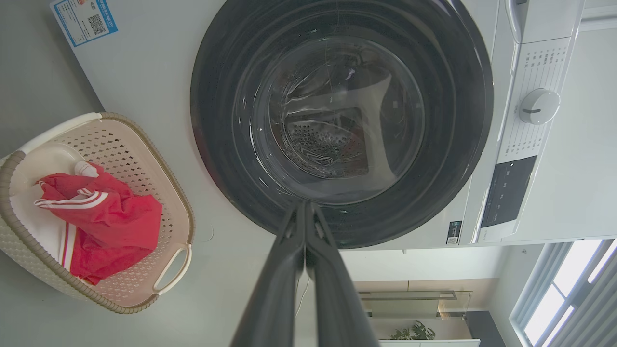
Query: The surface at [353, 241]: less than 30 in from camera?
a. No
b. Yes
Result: b
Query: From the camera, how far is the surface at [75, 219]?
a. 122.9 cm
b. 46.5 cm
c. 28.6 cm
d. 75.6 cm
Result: c
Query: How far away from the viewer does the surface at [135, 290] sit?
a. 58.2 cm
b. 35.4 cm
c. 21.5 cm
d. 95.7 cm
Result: b
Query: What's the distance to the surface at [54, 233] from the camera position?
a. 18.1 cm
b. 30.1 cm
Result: b
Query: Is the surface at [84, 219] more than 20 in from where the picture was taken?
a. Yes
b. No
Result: b
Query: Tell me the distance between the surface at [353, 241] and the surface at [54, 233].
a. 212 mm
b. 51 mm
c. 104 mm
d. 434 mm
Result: d
